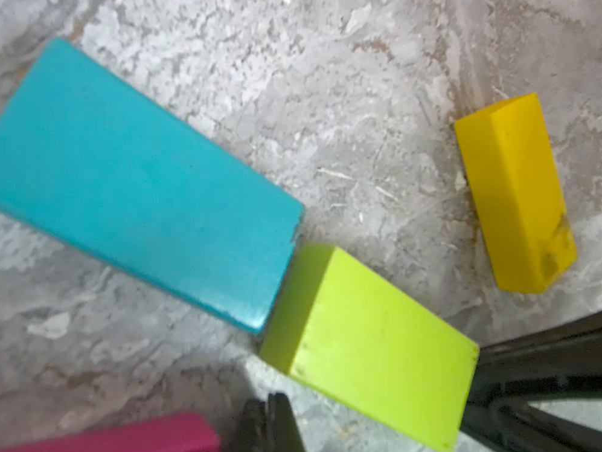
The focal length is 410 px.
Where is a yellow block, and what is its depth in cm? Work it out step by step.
Pixel: (513, 196)
Opposite edges: (493, 104), (542, 291)
Size in pixels = √((542 - 493)² + (291 - 104)²) = 193 px
Physical size ≈ 6.0 cm
Depth = focal length · physical size / size in pixels = 410 · 6.0 / 193 = 12.7 cm
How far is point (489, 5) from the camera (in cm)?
15.8
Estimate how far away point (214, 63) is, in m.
0.099
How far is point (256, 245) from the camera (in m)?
0.084
